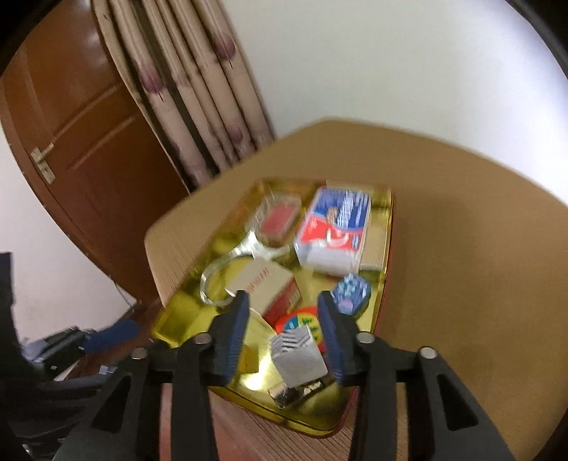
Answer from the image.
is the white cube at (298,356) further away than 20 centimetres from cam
Nope

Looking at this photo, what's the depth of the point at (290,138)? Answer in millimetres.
Looks like 513 millimetres.

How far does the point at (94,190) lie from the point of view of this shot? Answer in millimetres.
Somewhere near 604 millimetres.

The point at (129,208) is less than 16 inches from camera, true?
Nope

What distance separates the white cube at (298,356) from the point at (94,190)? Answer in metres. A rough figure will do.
The distance is about 0.91 metres.

